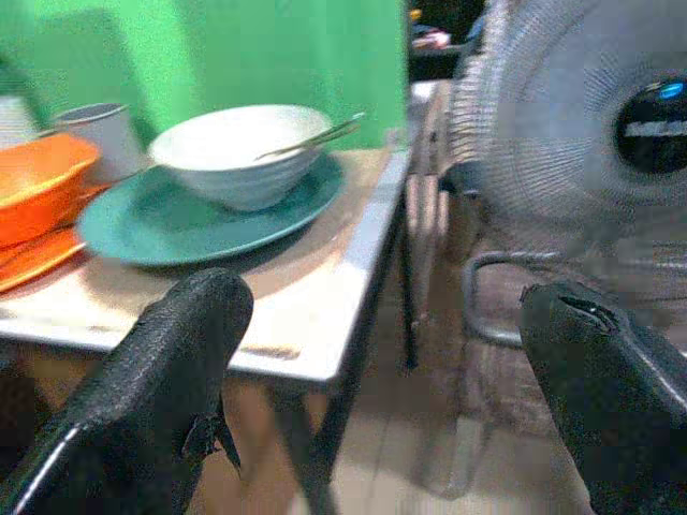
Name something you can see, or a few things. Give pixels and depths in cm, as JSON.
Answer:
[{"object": "spoon", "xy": [313, 138], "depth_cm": 35.9}]

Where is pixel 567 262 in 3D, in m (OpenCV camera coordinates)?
(0.374, 0.005, 0.740)

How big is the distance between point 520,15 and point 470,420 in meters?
0.574

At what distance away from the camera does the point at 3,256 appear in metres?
0.384

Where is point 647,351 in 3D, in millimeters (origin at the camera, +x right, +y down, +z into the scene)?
(46, 14, 66)

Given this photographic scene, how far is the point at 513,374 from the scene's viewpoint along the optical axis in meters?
0.629

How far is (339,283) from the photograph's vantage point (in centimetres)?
30.8

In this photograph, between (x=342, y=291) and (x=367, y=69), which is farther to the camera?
(x=367, y=69)

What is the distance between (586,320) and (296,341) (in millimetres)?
204

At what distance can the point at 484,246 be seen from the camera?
82.6 cm

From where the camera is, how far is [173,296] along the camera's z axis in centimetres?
8.0

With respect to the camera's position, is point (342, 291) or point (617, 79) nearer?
point (342, 291)

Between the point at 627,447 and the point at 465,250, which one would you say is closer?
the point at 627,447

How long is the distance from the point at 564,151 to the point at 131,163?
1.735 feet

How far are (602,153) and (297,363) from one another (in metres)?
0.445

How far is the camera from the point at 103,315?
31.0 cm

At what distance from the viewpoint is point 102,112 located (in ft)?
1.811

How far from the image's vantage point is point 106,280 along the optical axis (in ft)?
1.136
